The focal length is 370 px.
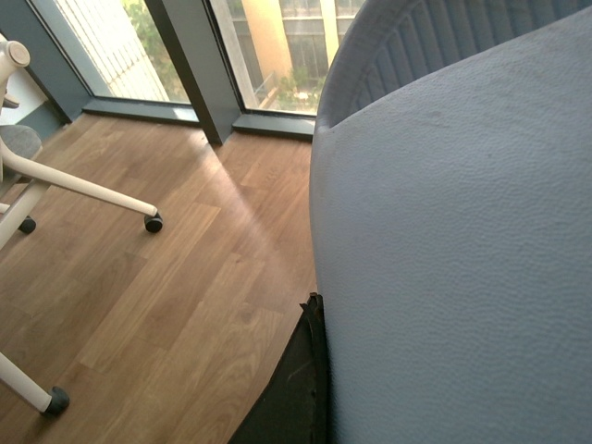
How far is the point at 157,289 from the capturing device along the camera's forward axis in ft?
3.109

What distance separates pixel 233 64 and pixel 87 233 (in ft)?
2.386

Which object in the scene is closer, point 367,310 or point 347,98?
point 367,310

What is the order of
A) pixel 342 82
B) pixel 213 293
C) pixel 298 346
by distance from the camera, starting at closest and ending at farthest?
1. pixel 298 346
2. pixel 342 82
3. pixel 213 293

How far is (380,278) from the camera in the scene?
67 mm

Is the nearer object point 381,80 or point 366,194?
point 366,194

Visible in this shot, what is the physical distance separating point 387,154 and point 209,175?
1.201 m

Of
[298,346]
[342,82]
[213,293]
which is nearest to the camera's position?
[298,346]

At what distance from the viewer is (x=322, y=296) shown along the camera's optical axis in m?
0.081

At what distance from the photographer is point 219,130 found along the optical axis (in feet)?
4.231

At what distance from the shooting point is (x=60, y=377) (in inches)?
33.16

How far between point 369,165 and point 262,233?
36.65 inches

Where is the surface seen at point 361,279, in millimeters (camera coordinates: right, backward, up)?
(12, -70, -10)

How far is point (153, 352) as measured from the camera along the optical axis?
2.726 feet

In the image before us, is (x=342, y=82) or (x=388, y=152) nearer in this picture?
(x=388, y=152)

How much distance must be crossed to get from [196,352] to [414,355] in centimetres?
82.1

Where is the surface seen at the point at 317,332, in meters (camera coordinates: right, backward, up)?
(0.004, -0.068, -0.020)

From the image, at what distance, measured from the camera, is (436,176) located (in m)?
0.063

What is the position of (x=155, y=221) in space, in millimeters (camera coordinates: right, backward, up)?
(-406, -1071, 16)

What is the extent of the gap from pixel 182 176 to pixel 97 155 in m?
0.475

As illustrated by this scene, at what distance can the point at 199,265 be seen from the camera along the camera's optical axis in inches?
38.25

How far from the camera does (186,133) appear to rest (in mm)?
1439

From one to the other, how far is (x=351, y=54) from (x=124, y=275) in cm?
104.5
